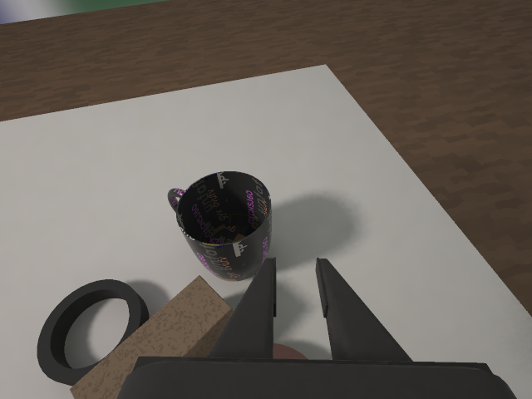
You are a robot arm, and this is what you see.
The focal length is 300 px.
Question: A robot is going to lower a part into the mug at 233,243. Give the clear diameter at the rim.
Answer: 9 cm

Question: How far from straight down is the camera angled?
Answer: 40 deg

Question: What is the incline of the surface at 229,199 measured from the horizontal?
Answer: 86 deg

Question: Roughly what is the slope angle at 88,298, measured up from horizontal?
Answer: 89 deg

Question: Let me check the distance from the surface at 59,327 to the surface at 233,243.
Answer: 21 cm

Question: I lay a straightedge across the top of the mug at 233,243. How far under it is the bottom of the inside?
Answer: 9 cm

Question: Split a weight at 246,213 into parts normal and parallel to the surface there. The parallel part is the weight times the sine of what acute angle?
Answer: 82 deg

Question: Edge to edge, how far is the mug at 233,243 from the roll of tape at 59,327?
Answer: 7 cm

